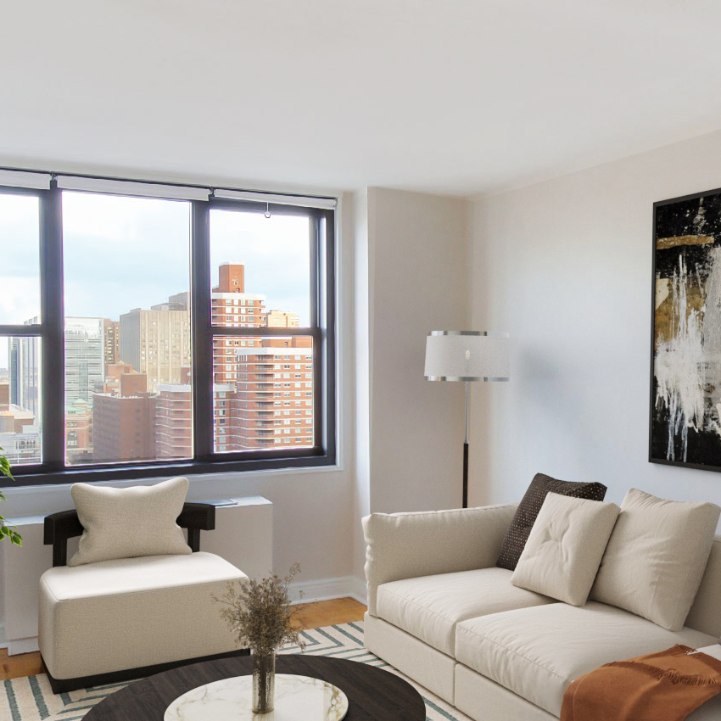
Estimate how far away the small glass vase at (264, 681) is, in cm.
278.5
